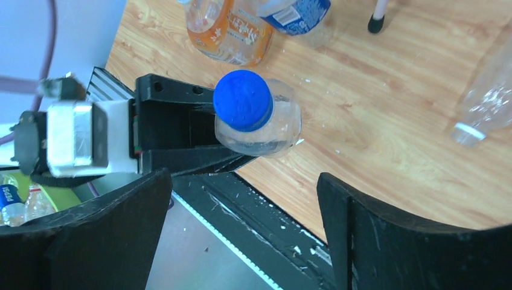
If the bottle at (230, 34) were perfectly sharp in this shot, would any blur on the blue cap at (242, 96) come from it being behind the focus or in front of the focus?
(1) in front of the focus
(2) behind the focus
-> 1
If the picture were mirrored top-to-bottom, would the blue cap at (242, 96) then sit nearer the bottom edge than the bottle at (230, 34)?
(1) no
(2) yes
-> 1
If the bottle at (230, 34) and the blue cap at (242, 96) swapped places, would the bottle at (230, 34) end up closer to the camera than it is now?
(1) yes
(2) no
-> 1
